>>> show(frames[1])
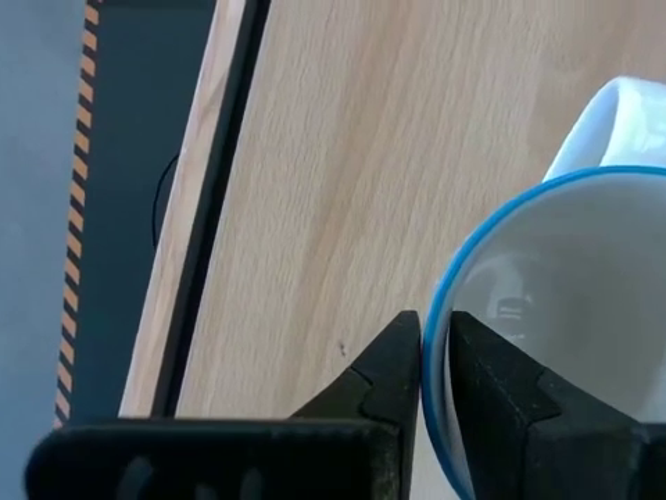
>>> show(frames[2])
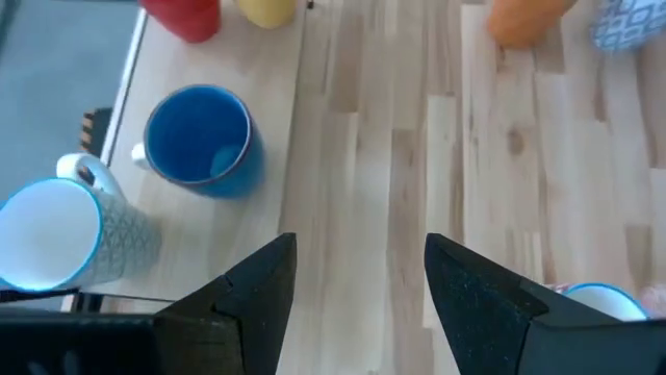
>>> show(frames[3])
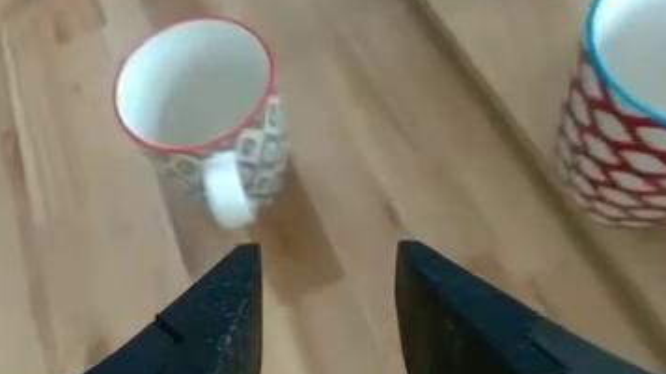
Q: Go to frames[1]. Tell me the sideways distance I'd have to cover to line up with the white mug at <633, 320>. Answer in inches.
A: Should be 2.2 inches right.
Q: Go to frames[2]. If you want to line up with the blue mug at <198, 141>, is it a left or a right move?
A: For the blue mug at <198, 141>, it's left.
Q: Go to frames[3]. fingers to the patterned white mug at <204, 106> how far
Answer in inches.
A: About 10.2 inches.
